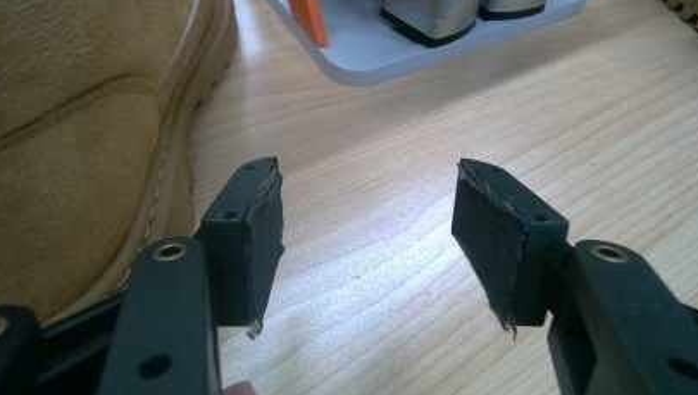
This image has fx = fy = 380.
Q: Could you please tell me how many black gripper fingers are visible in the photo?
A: There are two black gripper fingers visible.
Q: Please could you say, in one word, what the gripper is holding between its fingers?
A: Nothing
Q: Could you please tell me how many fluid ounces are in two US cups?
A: Two US cups contain 16 US fluid ounces.
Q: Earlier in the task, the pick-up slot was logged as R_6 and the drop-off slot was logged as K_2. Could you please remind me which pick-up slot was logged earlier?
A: The pick-up slot was logged as R_6.
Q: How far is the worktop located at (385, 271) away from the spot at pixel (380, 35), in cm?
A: 16.4 cm
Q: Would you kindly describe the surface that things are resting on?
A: They are resting on a light surface with a wood-grain pattern.
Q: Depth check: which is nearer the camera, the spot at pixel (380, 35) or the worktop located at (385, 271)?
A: the worktop located at (385, 271)
